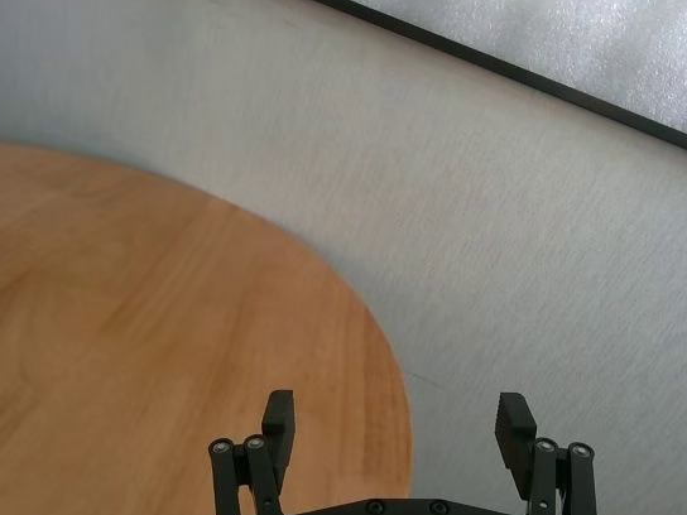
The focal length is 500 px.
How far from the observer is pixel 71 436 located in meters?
0.277

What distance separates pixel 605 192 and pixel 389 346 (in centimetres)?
26.1

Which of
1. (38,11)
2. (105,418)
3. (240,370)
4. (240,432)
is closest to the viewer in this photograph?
(105,418)

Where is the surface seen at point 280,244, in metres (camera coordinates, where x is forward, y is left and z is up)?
(0.552, 0.068, 0.014)

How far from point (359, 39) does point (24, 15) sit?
1.308ft

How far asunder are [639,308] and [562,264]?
3.67 inches

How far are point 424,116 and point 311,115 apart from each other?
12.2cm

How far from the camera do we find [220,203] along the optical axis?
59.3 centimetres

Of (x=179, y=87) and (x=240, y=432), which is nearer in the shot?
(x=240, y=432)

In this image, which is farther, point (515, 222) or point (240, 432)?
point (515, 222)

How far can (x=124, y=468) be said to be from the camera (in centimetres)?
26.9

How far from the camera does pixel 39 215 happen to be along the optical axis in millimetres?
455

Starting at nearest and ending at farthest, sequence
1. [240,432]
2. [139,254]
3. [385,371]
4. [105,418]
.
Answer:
1. [105,418]
2. [240,432]
3. [385,371]
4. [139,254]

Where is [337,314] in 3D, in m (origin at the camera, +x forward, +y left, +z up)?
(0.465, 0.005, -0.054)

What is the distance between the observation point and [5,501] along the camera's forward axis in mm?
237

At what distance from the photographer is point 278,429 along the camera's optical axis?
0.153 meters

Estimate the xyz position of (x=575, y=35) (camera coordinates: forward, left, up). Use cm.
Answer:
(42.5, -20.0, 19.1)

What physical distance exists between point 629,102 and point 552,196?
10.7 centimetres

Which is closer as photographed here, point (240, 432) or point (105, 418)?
point (105, 418)

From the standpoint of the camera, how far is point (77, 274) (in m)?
0.400

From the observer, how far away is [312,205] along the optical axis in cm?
57.5

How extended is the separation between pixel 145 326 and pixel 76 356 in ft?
0.179

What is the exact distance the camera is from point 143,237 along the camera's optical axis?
18.84 inches
